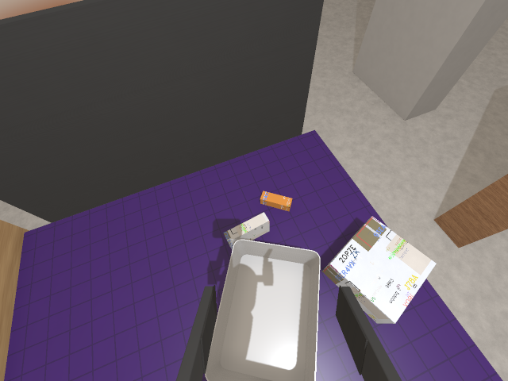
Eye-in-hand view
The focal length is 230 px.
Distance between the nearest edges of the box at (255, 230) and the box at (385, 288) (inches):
6.0 inches
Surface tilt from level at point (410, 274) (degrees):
0 deg
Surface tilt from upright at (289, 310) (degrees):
90 deg
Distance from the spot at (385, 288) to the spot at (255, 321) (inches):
10.5 inches
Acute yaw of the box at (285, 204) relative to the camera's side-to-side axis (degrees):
19 deg
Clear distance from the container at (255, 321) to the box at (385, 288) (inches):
1.0 inches
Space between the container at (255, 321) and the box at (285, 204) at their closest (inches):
5.0 inches
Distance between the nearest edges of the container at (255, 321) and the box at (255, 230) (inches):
0.8 inches
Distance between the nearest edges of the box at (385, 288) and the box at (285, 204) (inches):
6.1 inches
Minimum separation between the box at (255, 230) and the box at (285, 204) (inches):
2.0 inches
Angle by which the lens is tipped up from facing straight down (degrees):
30 deg
